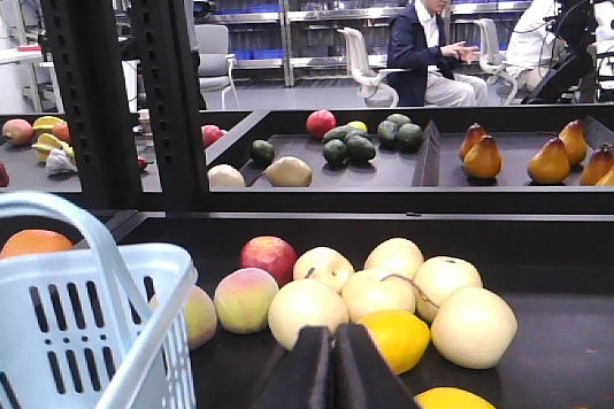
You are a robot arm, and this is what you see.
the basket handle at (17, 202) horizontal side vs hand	Left
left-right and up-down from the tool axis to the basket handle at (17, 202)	Left 8.5 in / down 2.3 in
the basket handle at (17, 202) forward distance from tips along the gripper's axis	11.1 in
